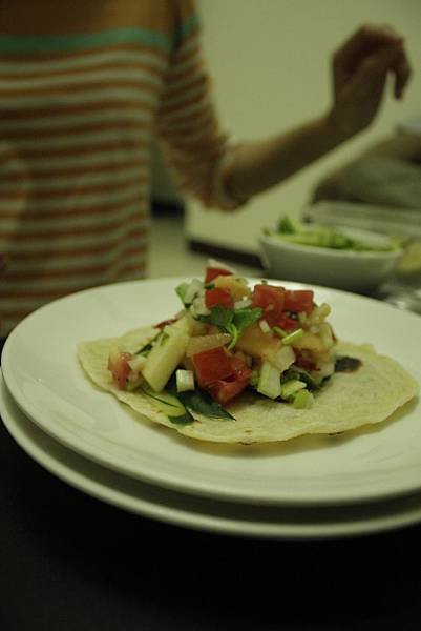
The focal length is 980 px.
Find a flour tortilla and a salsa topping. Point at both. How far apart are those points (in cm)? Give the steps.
Flour tortilla: pixel (264, 412), depth ≈ 46.3 cm
Salsa topping: pixel (234, 347), depth ≈ 48.3 cm
Offset in the image plane ≈ 3.3 cm
Depth offset = 48.3 - 46.3 = 2.0 cm
Distance = √(offset in the image plane² + depth offset²) = √(3.3² + 2.0²) = 3.9 cm
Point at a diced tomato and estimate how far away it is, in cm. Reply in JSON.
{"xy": [231, 382], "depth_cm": 46.6}
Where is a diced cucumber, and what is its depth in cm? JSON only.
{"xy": [166, 354], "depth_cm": 47.0}
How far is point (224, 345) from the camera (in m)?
0.47
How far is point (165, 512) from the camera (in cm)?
34.8
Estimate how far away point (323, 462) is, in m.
0.41
